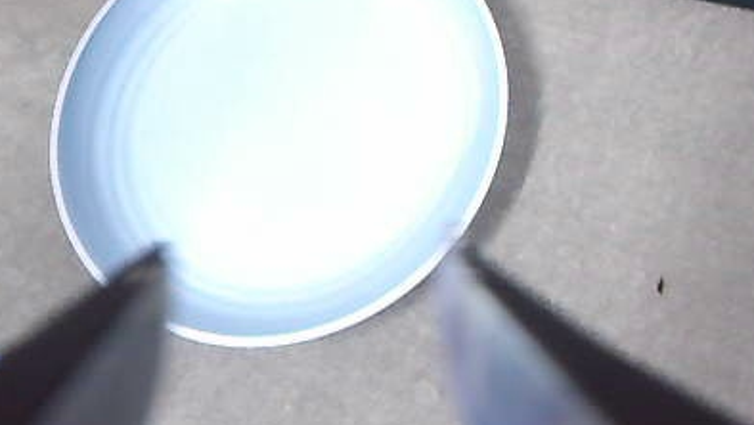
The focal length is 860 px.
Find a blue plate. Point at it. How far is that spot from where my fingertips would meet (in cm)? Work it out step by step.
Where the fingertips would meet: pixel (314, 304), depth: about 12.3 cm
Blue plate: pixel (278, 115), depth: about 38.5 cm
Forward = object depth - fingertip depth = 38.5 - 12.3 = 26.2 cm
Right of the fingertips: about -1.4 cm
Down from the fingertips: about -2.1 cm
Distance = sqrt(forward^2 + right^2 + down^2) = sqrt(26.2^2 + (-1.4)^2 + (-2.1)^2) = 26.3 cm
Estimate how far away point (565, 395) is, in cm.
8.6
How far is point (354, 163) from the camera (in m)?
0.366
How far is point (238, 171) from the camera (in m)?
0.379
